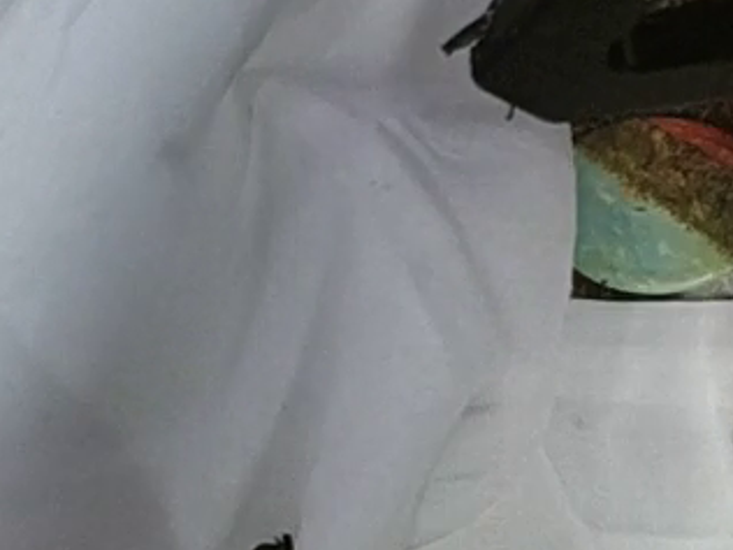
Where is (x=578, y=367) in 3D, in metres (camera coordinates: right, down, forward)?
(0.038, 0.017, 0.139)

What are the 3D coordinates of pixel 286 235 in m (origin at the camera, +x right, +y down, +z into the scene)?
(-0.011, -0.006, 0.113)

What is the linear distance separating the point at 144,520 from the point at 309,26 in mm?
77

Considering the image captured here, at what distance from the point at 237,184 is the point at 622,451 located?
7.8cm

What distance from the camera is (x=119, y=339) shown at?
0.11 m

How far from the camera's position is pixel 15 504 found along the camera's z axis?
99mm

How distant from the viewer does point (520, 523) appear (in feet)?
0.40

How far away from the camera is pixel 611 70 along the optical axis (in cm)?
7.8

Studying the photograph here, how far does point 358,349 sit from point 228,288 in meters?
0.02

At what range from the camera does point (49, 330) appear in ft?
0.36

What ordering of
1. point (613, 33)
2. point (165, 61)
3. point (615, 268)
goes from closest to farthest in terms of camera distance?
point (613, 33), point (165, 61), point (615, 268)

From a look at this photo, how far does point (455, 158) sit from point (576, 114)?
3.1 centimetres

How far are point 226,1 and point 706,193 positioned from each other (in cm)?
9.7

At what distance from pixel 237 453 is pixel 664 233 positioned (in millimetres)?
88

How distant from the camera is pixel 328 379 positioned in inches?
4.13

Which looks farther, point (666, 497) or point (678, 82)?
point (666, 497)

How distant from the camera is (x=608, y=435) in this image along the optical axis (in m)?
0.13

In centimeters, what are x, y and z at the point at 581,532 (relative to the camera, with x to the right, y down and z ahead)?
(3.6, 4.3, 12.6)

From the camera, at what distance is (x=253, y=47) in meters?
0.12

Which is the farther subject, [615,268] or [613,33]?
[615,268]

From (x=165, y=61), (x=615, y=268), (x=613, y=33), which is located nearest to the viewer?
(x=613, y=33)

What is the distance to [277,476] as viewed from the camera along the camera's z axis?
101 millimetres

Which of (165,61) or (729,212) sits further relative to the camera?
(729,212)
